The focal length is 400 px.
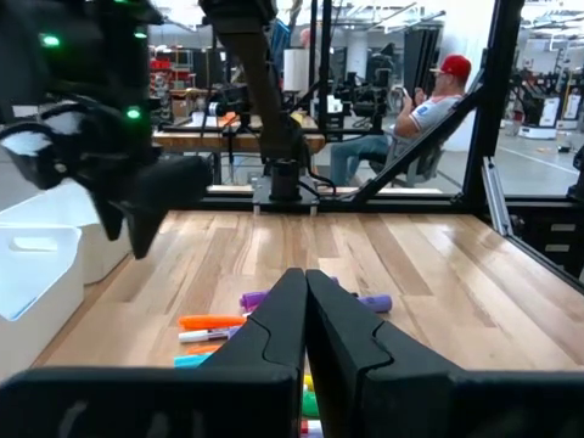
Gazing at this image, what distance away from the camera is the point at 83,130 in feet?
0.946

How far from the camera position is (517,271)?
1.803 ft

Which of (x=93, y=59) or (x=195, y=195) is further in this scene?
(x=195, y=195)

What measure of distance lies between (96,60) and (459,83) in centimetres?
257.8

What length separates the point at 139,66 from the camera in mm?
302

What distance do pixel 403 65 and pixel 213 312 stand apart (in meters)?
3.562

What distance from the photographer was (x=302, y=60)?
2227mm

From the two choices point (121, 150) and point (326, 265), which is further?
point (326, 265)

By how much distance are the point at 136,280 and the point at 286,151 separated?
0.342 metres

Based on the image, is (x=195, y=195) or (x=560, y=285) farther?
(x=560, y=285)

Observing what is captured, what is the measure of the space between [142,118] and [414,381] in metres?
0.318

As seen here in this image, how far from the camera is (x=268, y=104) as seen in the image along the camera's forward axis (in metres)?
0.618

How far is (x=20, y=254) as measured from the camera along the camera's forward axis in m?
0.444

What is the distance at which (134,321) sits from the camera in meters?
0.412

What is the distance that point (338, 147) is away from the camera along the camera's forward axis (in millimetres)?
2109

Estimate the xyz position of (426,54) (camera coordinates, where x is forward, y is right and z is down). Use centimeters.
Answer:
(337.4, 112.7, -138.9)

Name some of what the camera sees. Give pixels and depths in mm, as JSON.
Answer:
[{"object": "red cap", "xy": [456, 66], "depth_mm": 2420}]

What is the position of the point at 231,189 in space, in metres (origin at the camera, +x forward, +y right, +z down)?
(0.830, -0.128, -0.063)
